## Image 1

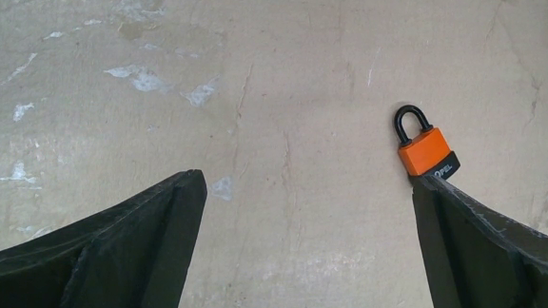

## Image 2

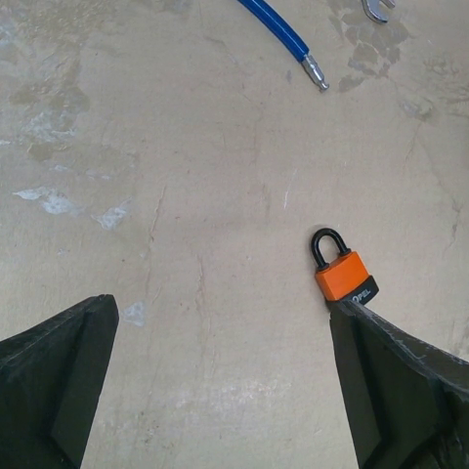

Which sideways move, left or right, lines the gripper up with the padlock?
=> Right.
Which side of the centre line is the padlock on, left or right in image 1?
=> Right.
